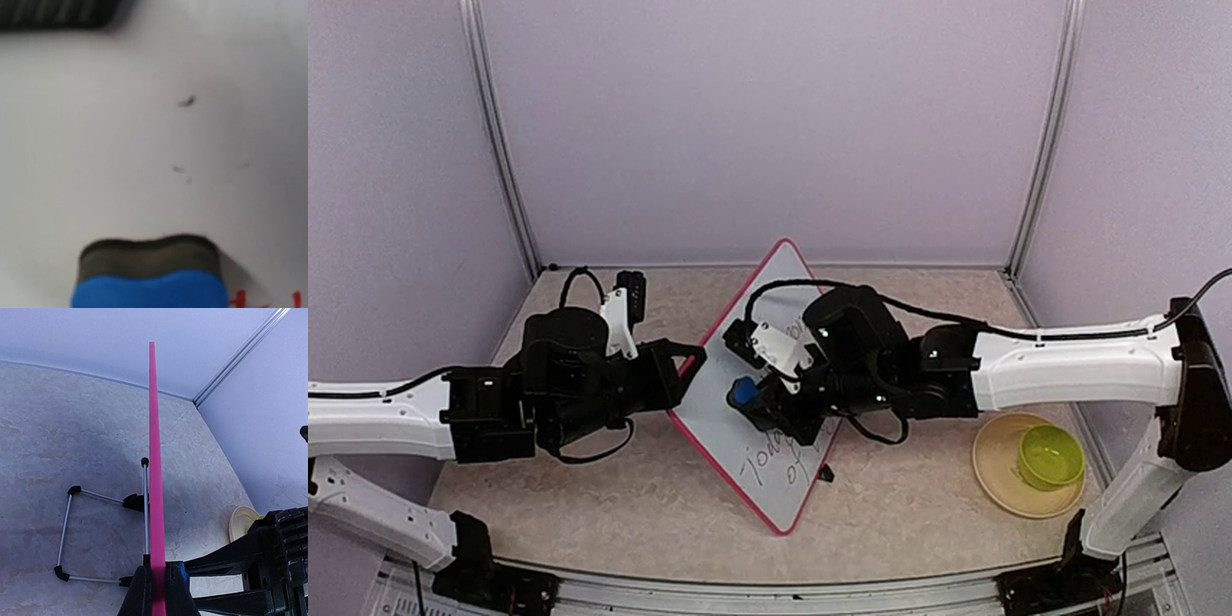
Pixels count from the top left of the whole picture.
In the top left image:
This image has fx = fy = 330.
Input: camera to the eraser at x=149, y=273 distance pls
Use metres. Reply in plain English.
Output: In camera coordinates, the eraser at x=149, y=273 has a depth of 0.074 metres.
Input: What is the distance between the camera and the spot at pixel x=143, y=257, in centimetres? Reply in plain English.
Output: The camera sees the spot at pixel x=143, y=257 at a depth of 8.0 centimetres.
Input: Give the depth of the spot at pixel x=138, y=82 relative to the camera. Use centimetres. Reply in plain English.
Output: The distance between the lens and the spot at pixel x=138, y=82 is 7.1 centimetres.
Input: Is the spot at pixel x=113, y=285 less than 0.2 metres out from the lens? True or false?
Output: true
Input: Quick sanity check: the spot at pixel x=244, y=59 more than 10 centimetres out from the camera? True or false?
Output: false
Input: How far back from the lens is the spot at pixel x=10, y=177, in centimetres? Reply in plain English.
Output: From the lens, the spot at pixel x=10, y=177 is about 7.6 centimetres away.
